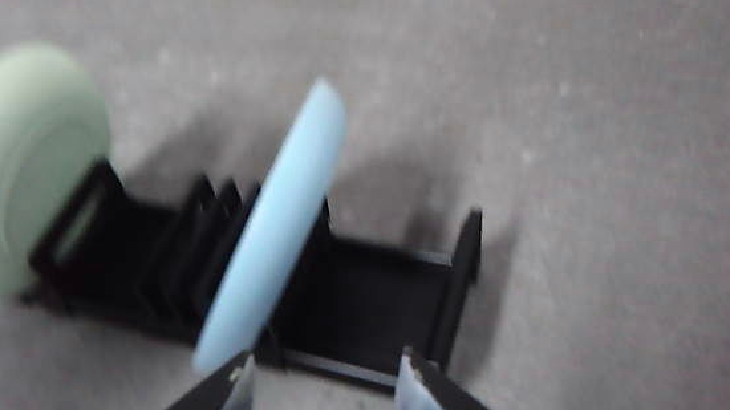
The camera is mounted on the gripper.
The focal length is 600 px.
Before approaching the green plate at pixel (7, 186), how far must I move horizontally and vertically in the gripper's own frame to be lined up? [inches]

left by 8.1 in; down by 1.2 in

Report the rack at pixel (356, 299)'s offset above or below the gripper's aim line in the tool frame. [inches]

down by 4.9 in

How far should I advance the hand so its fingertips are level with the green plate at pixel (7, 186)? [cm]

26.2 cm

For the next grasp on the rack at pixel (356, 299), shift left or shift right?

right

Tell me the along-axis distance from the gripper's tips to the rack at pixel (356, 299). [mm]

292 mm

